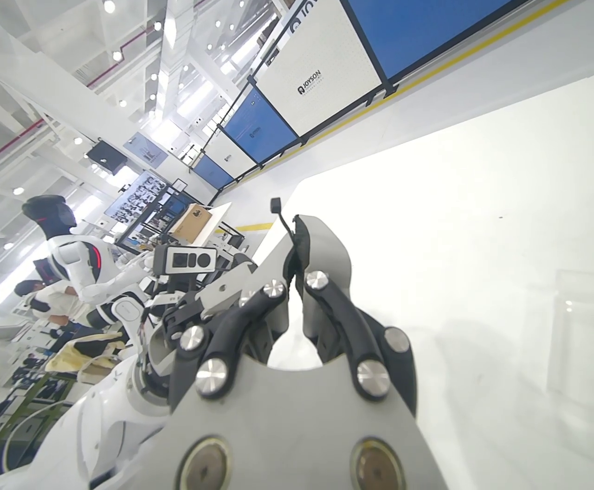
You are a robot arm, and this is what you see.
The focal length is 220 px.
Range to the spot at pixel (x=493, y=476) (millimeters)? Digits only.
152
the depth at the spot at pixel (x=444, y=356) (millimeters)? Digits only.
213
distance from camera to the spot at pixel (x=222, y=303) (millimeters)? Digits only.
168
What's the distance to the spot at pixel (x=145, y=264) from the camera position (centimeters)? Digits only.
128.0
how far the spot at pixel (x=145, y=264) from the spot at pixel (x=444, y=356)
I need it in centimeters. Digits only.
154.1
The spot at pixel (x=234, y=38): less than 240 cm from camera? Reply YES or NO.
NO.
